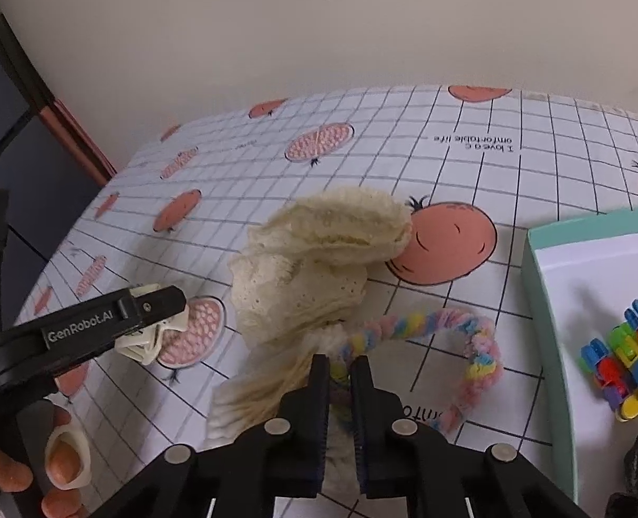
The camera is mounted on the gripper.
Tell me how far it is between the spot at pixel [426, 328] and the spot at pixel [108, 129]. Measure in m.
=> 1.02 metres
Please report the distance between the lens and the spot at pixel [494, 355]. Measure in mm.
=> 108 millimetres
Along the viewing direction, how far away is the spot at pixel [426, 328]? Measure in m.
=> 0.13 metres
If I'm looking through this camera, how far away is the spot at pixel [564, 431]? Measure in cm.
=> 8 centimetres
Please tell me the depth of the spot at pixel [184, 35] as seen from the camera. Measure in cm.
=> 39 centimetres
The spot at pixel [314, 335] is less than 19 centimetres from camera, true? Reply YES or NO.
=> YES
